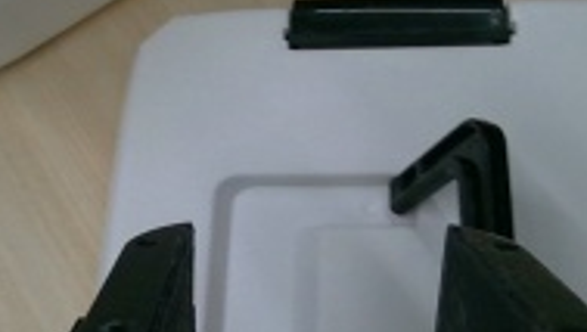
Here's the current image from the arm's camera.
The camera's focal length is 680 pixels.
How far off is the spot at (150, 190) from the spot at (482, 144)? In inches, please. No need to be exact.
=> 4in
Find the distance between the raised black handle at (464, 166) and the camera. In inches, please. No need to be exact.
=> 6in
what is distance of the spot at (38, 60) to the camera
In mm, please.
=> 262mm
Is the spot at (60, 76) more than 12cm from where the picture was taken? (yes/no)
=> yes
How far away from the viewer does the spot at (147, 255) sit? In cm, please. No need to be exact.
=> 9cm
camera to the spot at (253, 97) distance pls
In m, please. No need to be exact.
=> 0.22m
